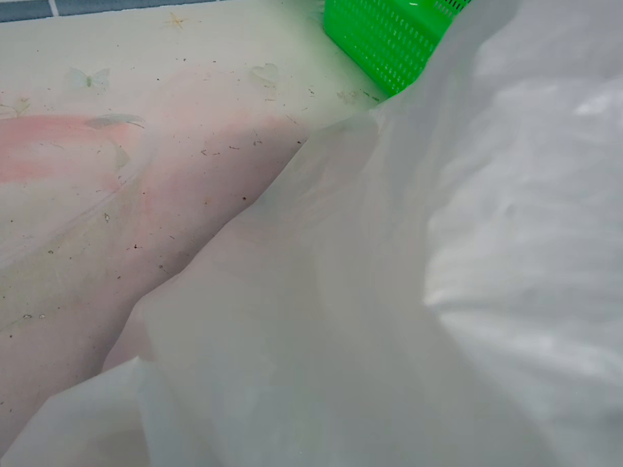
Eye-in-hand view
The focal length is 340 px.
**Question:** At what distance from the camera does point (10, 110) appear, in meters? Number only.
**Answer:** 0.292

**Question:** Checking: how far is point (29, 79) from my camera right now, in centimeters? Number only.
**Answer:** 31.6

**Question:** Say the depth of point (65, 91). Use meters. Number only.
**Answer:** 0.321

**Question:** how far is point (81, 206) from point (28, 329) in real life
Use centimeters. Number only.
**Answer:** 9.9

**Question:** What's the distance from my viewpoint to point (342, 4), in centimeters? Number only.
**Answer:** 43.4

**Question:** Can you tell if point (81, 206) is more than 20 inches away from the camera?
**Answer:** No.

